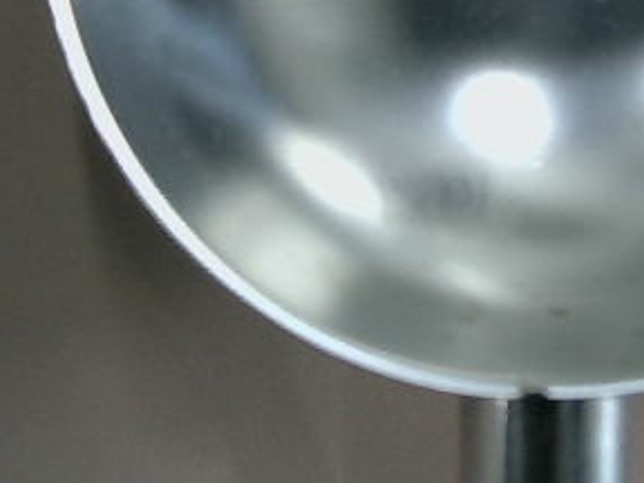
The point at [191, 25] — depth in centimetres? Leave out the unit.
11.9

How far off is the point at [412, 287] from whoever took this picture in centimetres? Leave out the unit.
11.5

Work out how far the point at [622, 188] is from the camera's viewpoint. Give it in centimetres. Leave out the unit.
12.2

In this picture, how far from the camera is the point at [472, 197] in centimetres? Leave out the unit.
12.2

